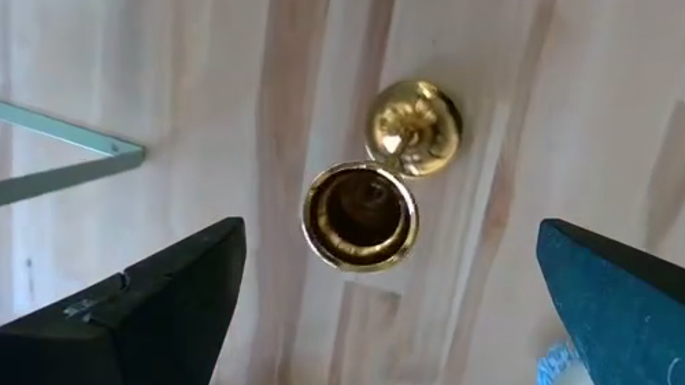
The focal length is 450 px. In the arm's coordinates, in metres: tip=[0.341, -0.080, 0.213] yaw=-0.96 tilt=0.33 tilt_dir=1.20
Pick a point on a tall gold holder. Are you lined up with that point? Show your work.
Tall gold holder: pixel (359, 215)
Where the gripper would land: (399, 230)
Offset right in the picture ≈ -0.012 m
Offset up in the picture ≈ 0.004 m
Picture right, in the arm's axes = (cos(yaw), sin(yaw)) = (cos(-0.96), sin(-0.96)) = (0.574, -0.819)
Picture up, in the arm's axes = (-sin(yaw), cos(yaw)) = (0.819, 0.574)
Move = offset right × picture right + offset up × picture up = -0.012 × (0.574, -0.819) + 0.004 × (0.819, 0.574) = (-0.004, 0.012) m
New position = tip + move = (0.341, -0.080) + (-0.004, 0.012) = (0.337, -0.068) m
Distance to move = √((-0.004)² + 0.012²) = 0.013 m
Lined up (within 0.02 m)? 0.013 < 0.02, so yes
